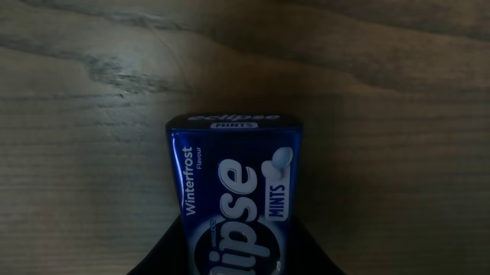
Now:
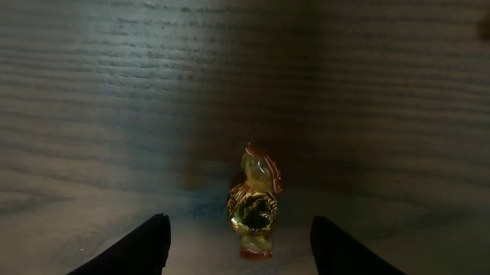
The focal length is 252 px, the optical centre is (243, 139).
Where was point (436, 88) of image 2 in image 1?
out of view
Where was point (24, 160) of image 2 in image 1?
out of view
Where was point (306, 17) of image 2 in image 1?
out of view
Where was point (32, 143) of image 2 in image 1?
out of view
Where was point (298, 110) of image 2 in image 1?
out of view
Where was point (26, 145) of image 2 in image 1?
out of view
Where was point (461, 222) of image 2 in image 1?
out of view
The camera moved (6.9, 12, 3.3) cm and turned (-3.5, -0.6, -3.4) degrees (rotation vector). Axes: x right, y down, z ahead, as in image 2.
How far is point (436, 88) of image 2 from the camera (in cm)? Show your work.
Match in image 1: out of view, so can't triangulate
Estimated depth ~ 10.2 cm
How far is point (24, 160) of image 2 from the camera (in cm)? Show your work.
Match in image 1: out of view, so can't triangulate
Estimated depth ~ 10.9 cm
